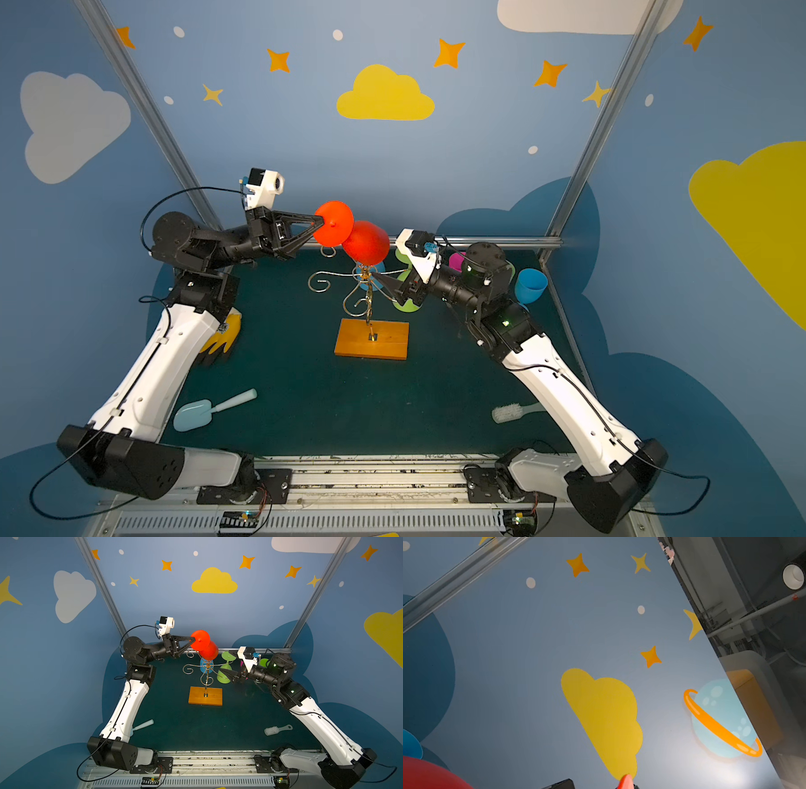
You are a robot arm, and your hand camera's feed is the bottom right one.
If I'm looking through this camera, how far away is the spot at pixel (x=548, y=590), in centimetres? 78.7 cm
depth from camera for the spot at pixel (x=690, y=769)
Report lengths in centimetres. 78.0 cm
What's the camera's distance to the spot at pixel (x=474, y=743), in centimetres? 74.3 cm
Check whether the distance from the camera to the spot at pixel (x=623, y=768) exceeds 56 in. nope
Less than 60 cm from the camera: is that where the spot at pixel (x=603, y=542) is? nope
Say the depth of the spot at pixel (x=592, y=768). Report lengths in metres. 0.760 m
